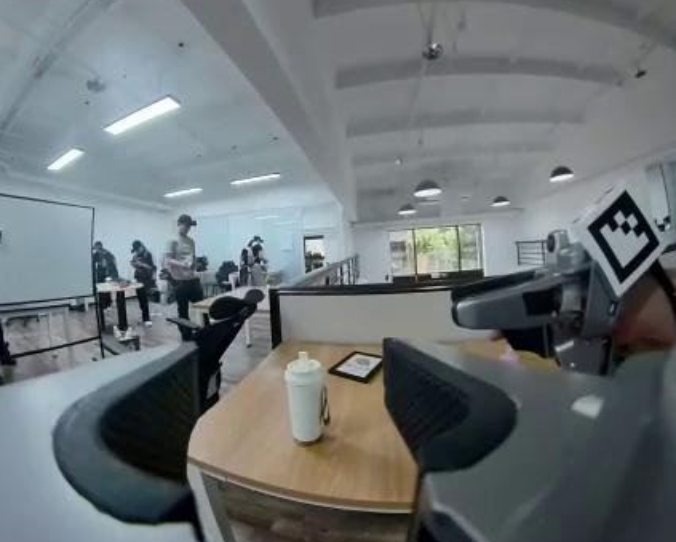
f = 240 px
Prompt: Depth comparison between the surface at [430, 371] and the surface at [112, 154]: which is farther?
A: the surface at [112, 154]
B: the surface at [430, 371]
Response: A: the surface at [112, 154]

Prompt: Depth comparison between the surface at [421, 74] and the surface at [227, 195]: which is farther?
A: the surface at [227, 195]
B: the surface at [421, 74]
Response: A: the surface at [227, 195]

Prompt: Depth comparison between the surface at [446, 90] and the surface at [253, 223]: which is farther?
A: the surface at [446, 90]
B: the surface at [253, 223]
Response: B: the surface at [253, 223]

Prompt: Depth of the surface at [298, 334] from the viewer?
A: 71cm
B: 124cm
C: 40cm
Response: B: 124cm

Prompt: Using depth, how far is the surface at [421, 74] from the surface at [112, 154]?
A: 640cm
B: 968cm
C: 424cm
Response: A: 640cm

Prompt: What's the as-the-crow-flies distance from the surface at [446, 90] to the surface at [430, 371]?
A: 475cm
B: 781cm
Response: A: 475cm

